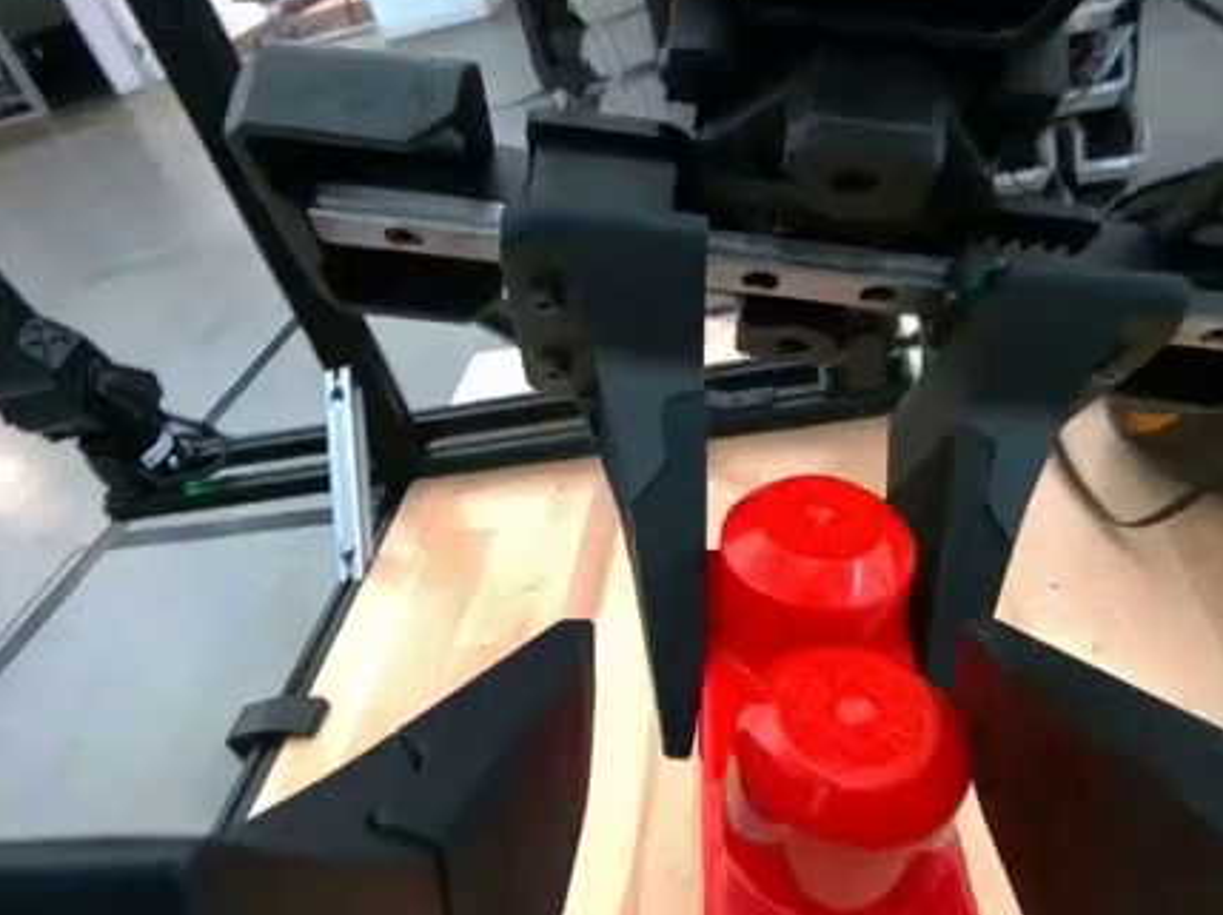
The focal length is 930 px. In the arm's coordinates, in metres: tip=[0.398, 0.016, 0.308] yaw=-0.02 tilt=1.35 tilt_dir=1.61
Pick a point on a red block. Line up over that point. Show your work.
Red block: at (836, 773)
Where the gripper would land: (774, 658)
Error right in the picture: about 0.004 m
Error up in the picture: about -0.018 m
Picture right, in the arm's axes = (cos(yaw), sin(yaw)) = (cos(-0.02), sin(-0.02)) = (1.000, -0.020)
Picture up, in the arm's axes = (-sin(yaw), cos(yaw)) = (0.020, 1.000)
Move = error right * picture right + error up * picture up = 0.004 * (1.000, -0.020) + (-0.018) * (0.020, 1.000) = (0.004, -0.018) m
Goal = tip + move = (0.398, 0.016) + (0.004, -0.018) = (0.402, -0.002) m
Length of the move = sqrt(0.004^2 + (-0.018)^2) = 0.018 m
Lined up before moving (within 0.02 m)? 0.018 < 0.02, so yes
